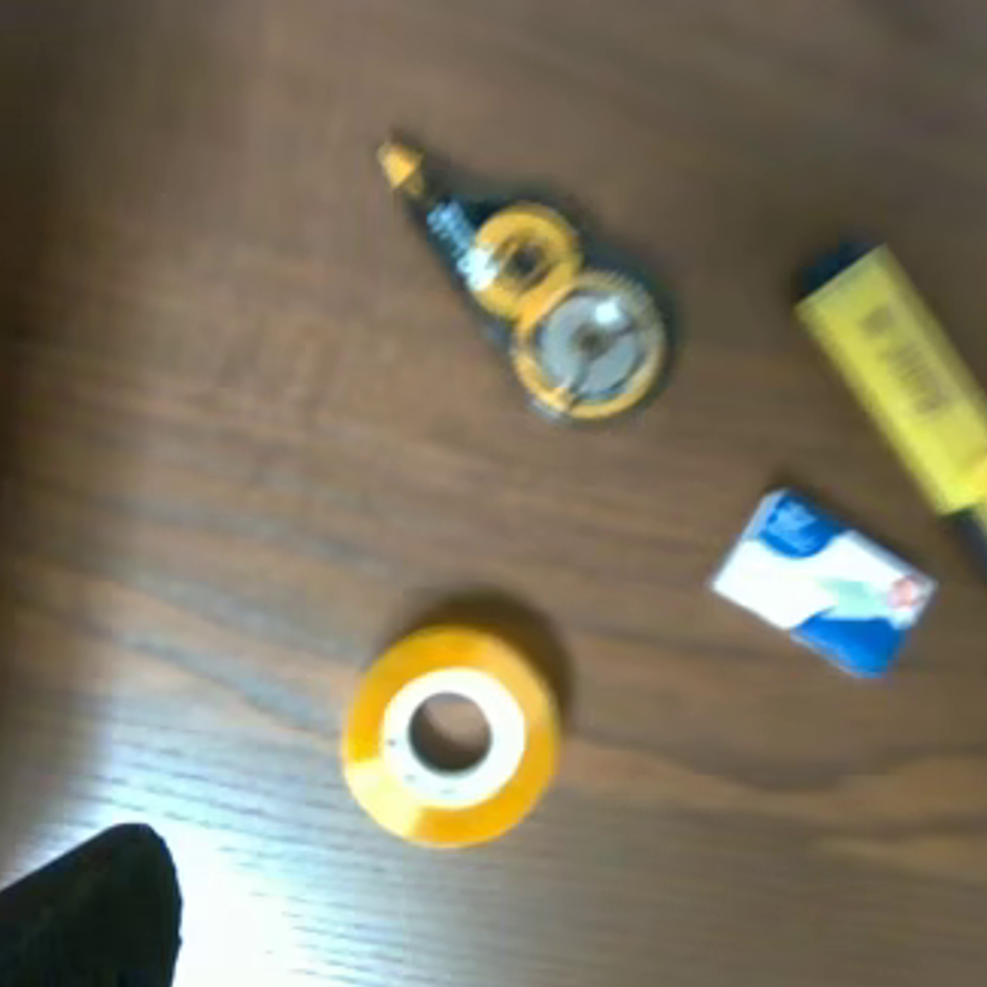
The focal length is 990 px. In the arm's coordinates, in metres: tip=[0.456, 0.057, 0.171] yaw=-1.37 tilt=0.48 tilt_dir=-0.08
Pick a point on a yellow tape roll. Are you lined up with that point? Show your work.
Yellow tape roll: at (446, 737)
Going straight down, the gripper lands at: (499, 691)
Gap right in the image ≈ -0.014 m
Gap up in the image ≈ -0.014 m
Image right, in the arm's axes = (cos(yaw), sin(yaw)) = (cos(-1.37), sin(-1.37)) = (0.199, -0.980)
Image up, in the arm's axes = (-sin(yaw), cos(yaw)) = (0.980, 0.199)
Move = gap right × image right + gap up × image up = -0.014 × (0.199, -0.980) + (-0.014) × (0.980, 0.199) = (-0.017, 0.011) m
Target = tip + move = (0.456, 0.057) + (-0.017, 0.011) = (0.439, 0.068) m
Distance to move = √((-0.017)² + 0.011²) = 0.02025 m
Lined up (within 0.02 m)? 0.02025 ≥ 0.02, so no
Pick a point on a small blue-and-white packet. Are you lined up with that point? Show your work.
Small blue-and-white packet: at (828, 582)
Going straight down, the gripper lands at: (499, 691)
Gap right in the image ≈ 0.089 m
Gap up in the image ≈ 0.029 m
Image right, in the arm's axes = (cos(yaw), sin(yaw)) = (cos(-1.37), sin(-1.37)) = (0.199, -0.980)
Image up, in the arm's axes = (-sin(yaw), cos(yaw)) = (0.980, 0.199)
Move = gap right × image right + gap up × image up = 0.089 × (0.199, -0.980) + 0.029 × (0.980, 0.199) = (0.046, -0.081) m
Target = tip + move = (0.456, 0.057) + (0.046, -0.081) = (0.502, -0.024) m
Distance to move = √(0.046² + (-0.081)²) = 0.093 m
Lined up (within 0.02 m)? 0.093 ≥ 0.02, so no
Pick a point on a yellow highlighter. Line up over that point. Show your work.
Yellow highlighter: at (934, 422)
Going straight down, the gripper lands at: (499, 691)
Gap right in the image ≈ 0.120 m
Gap up in the image ≈ 0.075 m
Image right, in the arm's axes = (cos(yaw), sin(yaw)) = (cos(-1.37), sin(-1.37)) = (0.199, -0.980)
Image up, in the arm's axes = (-sin(yaw), cos(yaw)) = (0.980, 0.199)
Move = gap right × image right + gap up × image up = 0.120 × (0.199, -0.980) + 0.075 × (0.980, 0.199) = (0.097, -0.103) m
Target = tip + move = (0.456, 0.057) + (0.097, -0.103) = (0.553, -0.046) m
Distance to move = √(0.097² + (-0.103)²) = 0.141 m
Lined up before the move (within 0.02 m)? 0.141 ≥ 0.02, so no
